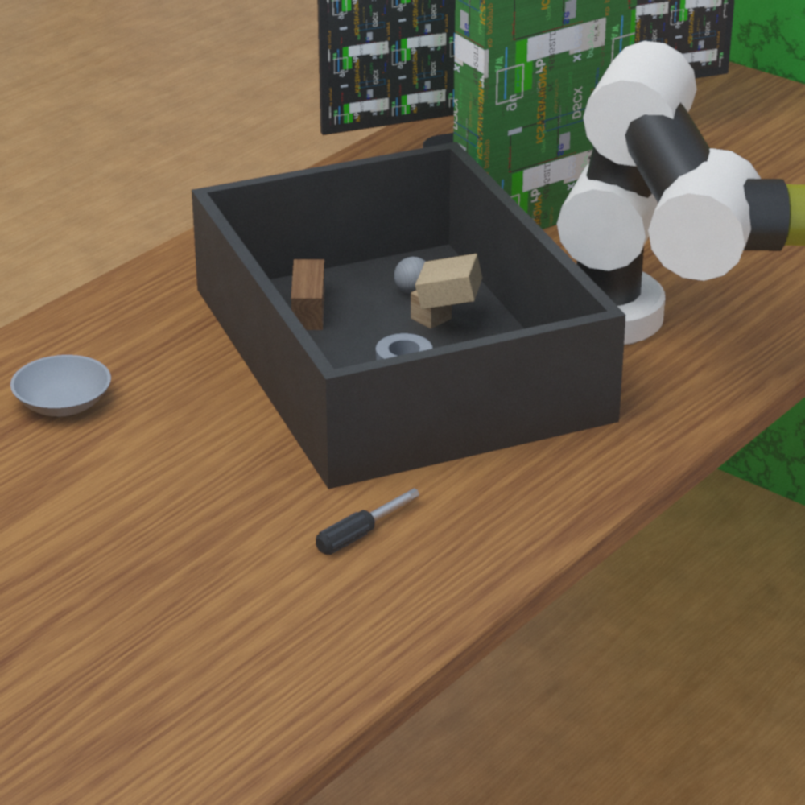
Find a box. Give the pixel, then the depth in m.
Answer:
(448, 281), 2.146 m

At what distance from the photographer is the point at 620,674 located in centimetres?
271.5

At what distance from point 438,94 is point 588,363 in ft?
1.821

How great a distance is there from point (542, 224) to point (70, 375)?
58.5cm

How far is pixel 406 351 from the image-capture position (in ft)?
7.077

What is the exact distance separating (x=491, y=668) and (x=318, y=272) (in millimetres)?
716

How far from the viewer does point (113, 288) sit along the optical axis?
2283 millimetres

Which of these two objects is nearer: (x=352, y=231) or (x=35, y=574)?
(x=35, y=574)

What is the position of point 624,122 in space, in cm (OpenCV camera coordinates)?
(21.3, -26.9, 205.1)

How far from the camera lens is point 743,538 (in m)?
2.960

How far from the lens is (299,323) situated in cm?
198.6

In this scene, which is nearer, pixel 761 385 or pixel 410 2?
pixel 761 385

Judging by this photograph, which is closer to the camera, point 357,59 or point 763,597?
point 357,59

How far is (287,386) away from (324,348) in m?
0.157

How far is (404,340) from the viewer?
215.0 centimetres

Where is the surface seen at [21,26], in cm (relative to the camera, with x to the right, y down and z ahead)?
(-80.1, -79.1, 448.4)

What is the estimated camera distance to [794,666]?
8.951ft

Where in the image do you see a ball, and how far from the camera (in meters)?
[408,274], 2.240 meters

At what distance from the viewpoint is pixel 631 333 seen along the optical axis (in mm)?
2174
